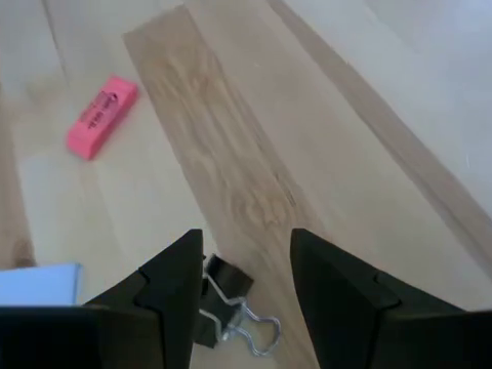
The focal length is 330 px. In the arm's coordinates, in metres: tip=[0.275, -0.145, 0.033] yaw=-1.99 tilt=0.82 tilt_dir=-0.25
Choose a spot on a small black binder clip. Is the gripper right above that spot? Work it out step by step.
Small black binder clip: at (223, 309)
Going straight down, the gripper lands at: (258, 271)
Gap right in the image: about -0.013 m
Gap up in the image: about -0.017 m
Image right, in the arm's axes = (cos(yaw), sin(yaw)) = (cos(-1.99), sin(-1.99)) = (-0.407, -0.913)
Image up, in the arm's axes = (-sin(yaw), cos(yaw)) = (0.913, -0.407)
Move = gap right * image right + gap up * image up = -0.013 * (-0.407, -0.913) + (-0.017) * (0.913, -0.407) = (-0.010, 0.019) m
New position = tip + move = (0.275, -0.145) + (-0.010, 0.019) = (0.265, -0.126) m
Distance to move = sqrt((-0.010)^2 + 0.019^2) = 0.021 m
Lined up (within 0.02 m)? 0.021 >= 0.02, so no
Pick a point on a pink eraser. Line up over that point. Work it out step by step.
Pink eraser: at (104, 113)
Going straight down, the gripper lands at: (258, 271)
Gap right in the image: about -0.080 m
Gap up in the image: about 0.087 m
Image right, in the arm's axes = (cos(yaw), sin(yaw)) = (cos(-1.99), sin(-1.99)) = (-0.407, -0.913)
Image up, in the arm's axes = (-sin(yaw), cos(yaw)) = (0.913, -0.407)
Move = gap right * image right + gap up * image up = -0.080 * (-0.407, -0.913) + 0.087 * (0.913, -0.407) = (0.112, 0.038) m
New position = tip + move = (0.275, -0.145) + (0.112, 0.038) = (0.387, -0.107) m
Distance to move = sqrt(0.112^2 + 0.038^2) = 0.118 m
Lined up before the move (within 0.02 m)? 0.118 >= 0.02, so no
